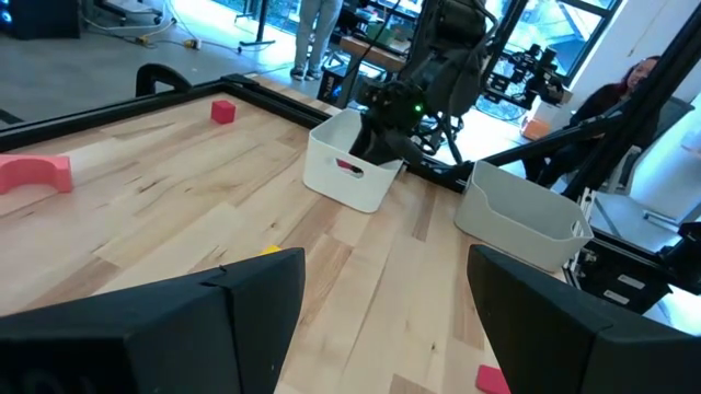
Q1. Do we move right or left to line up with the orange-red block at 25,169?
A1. left

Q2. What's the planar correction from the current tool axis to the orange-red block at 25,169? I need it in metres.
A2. 0.353 metres to the left; 0.039 metres down

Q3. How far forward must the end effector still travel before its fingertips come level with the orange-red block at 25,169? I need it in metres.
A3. 0.257 metres

